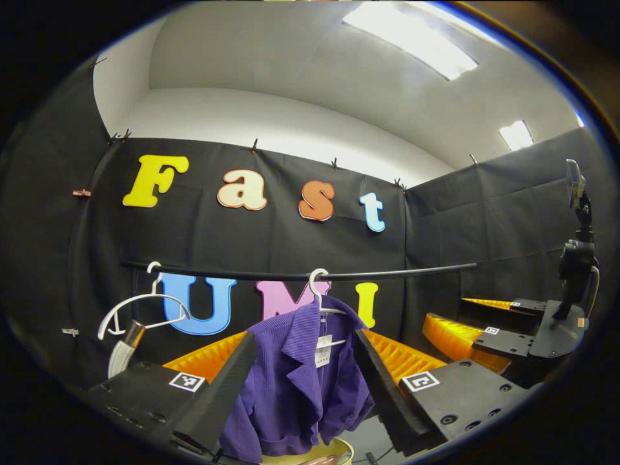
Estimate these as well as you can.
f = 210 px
Prompt: Estimate the camera's range to the surface at column 425, row 258. I need it in cm. No need to be exact.
Response: 109

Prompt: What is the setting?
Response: An indoor space with black curtains

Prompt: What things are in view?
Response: Jacket, hangers, rod, letters, curtain, grippers, ceiling lights

Prompt: Camera distance of the surface at column 351, row 190 in cm? No need to be exact.
Response: 124

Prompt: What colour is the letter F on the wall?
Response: Yellow

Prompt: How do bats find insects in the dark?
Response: Many bats use echolocation, making calls and listening for the echoes.

